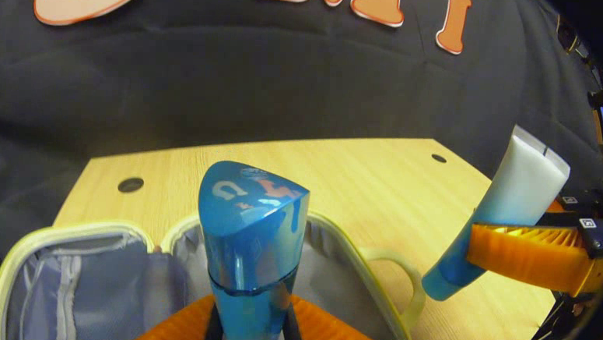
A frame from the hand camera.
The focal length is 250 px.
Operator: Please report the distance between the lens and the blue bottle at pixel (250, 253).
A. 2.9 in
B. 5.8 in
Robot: A
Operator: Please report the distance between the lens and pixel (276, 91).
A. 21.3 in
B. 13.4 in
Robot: A
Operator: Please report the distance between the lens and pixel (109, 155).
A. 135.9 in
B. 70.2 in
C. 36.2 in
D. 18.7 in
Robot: D
